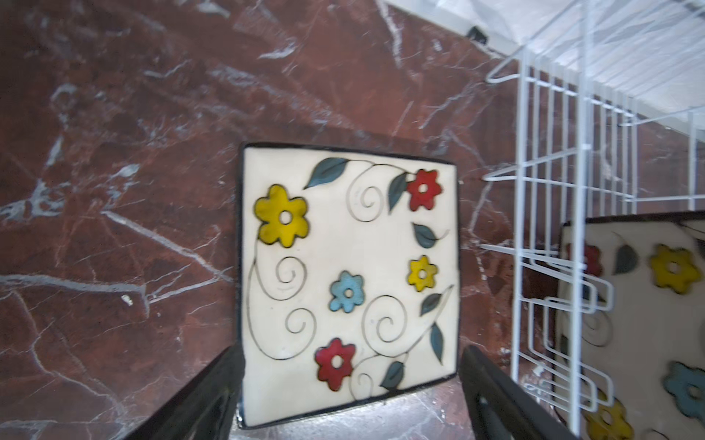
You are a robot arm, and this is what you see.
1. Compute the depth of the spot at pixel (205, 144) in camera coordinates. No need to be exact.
about 0.20 m
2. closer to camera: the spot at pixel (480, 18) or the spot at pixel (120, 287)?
the spot at pixel (120, 287)
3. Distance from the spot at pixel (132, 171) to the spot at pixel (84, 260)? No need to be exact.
about 0.07 m
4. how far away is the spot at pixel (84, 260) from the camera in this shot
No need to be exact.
about 0.18 m
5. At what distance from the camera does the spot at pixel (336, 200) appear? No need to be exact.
about 0.22 m
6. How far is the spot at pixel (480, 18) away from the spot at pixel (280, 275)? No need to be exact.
about 0.37 m
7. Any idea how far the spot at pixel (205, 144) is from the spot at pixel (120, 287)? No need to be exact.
about 0.12 m
